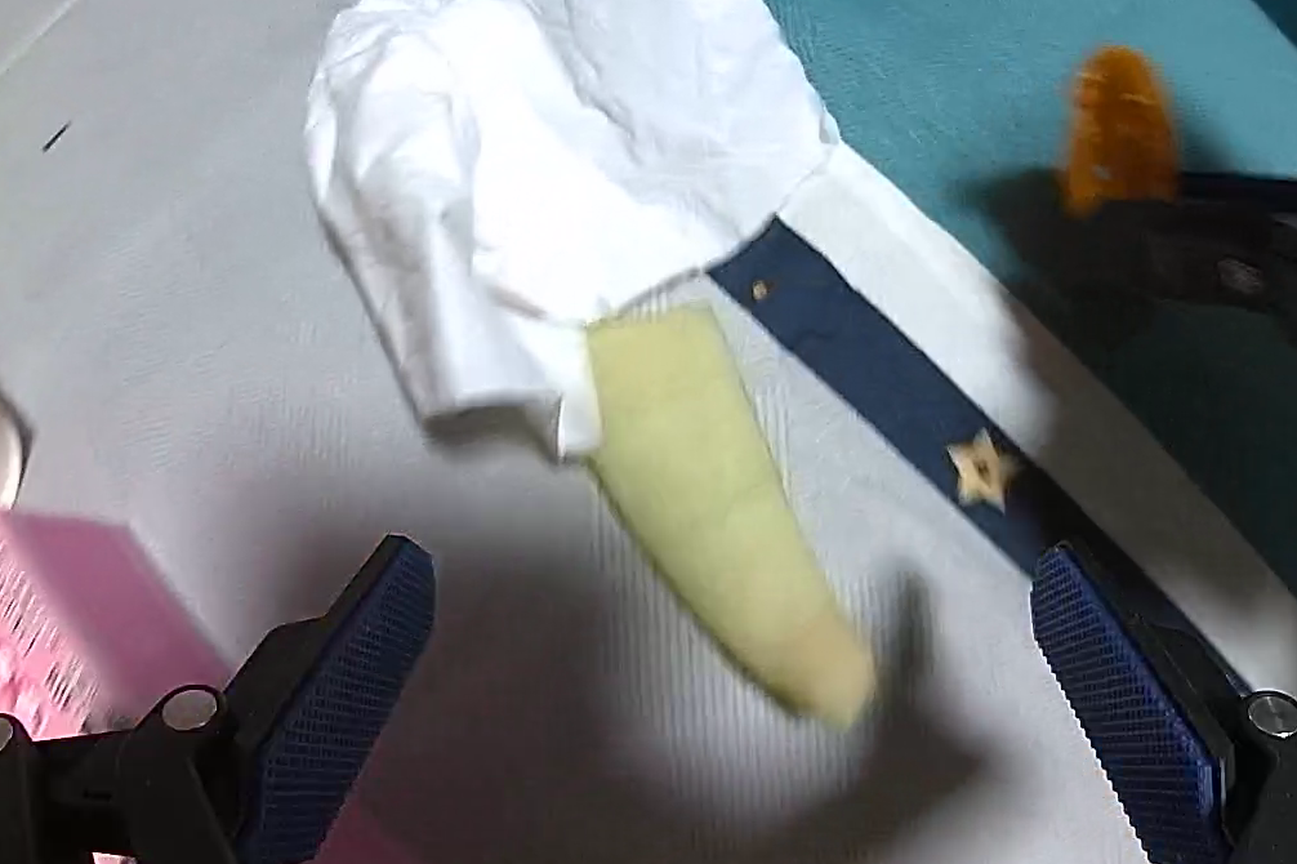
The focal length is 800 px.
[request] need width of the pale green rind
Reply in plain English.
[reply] The pale green rind is roughly 3.0cm across.
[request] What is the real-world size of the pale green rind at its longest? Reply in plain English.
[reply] The span of the pale green rind along its longest direction is 8.5cm.
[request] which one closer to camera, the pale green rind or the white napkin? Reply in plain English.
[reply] For the pale green rind versus the white napkin, closer to the camera is the pale green rind.
